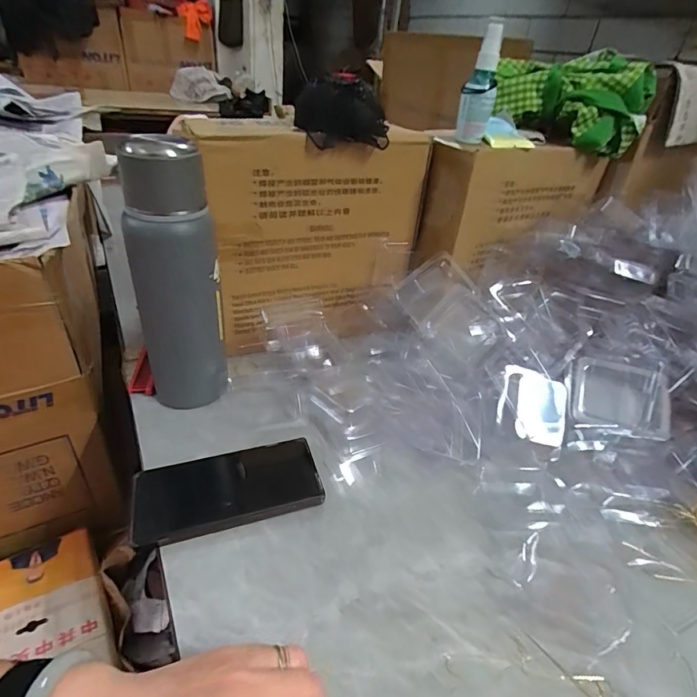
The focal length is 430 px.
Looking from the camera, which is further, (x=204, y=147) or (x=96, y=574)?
(x=96, y=574)

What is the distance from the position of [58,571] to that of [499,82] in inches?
35.73

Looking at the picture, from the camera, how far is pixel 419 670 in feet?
0.980

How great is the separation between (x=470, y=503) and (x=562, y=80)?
54.3cm

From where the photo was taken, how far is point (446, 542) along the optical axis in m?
0.383

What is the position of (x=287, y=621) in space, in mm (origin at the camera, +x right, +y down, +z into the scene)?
(-45, 202, 317)

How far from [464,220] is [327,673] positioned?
0.482 metres

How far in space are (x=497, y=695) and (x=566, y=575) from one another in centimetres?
12.2

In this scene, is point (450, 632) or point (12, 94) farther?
point (12, 94)

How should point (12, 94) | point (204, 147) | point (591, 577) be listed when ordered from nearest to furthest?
point (591, 577), point (204, 147), point (12, 94)

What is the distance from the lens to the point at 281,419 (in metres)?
0.483

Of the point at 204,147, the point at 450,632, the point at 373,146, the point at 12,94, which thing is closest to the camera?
the point at 450,632

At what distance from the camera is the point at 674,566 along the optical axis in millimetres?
385

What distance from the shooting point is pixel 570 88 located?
1.828 feet

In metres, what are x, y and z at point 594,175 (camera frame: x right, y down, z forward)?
(0.362, -0.254, 0.629)

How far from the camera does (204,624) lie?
1.018ft

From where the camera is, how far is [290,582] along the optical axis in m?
0.339

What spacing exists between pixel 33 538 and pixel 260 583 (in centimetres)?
49.3

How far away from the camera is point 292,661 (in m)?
0.259

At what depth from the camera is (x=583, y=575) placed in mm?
370

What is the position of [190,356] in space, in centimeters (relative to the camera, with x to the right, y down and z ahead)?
(-20.6, 1.0, 55.9)

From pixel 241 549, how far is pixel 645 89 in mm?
695
